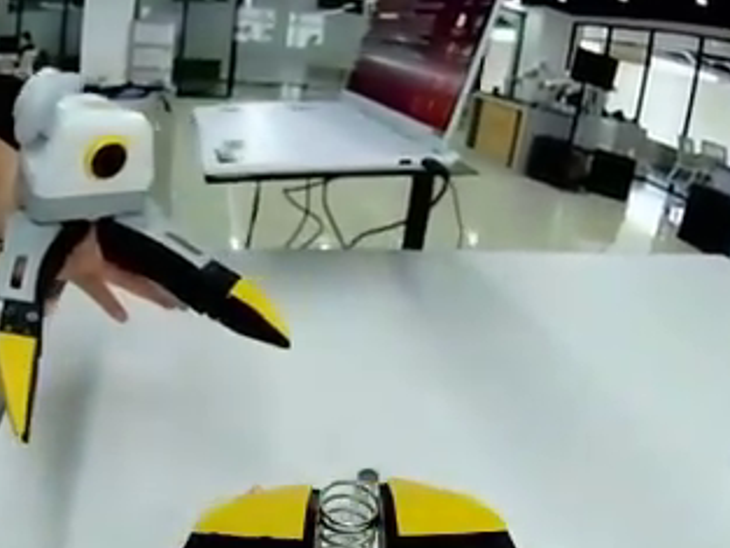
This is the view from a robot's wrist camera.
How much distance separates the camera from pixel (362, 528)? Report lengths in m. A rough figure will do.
0.11 m
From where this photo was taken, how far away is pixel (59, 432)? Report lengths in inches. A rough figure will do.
11 in
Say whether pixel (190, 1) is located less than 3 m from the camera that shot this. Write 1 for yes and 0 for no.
0
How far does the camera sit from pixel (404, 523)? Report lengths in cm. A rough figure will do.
9 cm
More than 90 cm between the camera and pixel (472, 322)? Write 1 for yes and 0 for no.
0
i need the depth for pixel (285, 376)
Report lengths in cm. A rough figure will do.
39 cm
